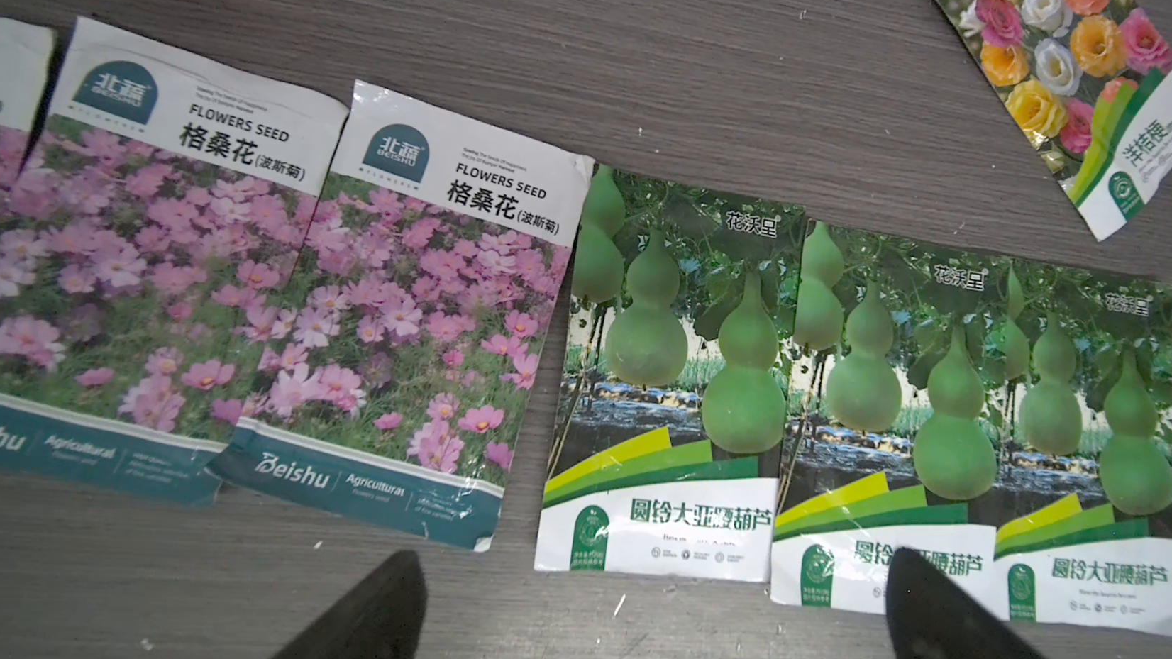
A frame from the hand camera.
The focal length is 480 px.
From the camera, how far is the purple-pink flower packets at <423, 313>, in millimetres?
It's about 210 millimetres away.
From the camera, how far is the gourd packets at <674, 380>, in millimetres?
It's about 223 millimetres away.
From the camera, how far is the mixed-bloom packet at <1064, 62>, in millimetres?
It's about 275 millimetres away.
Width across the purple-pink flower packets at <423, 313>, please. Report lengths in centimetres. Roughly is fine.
It's about 11 centimetres across.
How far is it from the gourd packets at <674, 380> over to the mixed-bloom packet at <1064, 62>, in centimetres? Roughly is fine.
Approximately 29 centimetres.
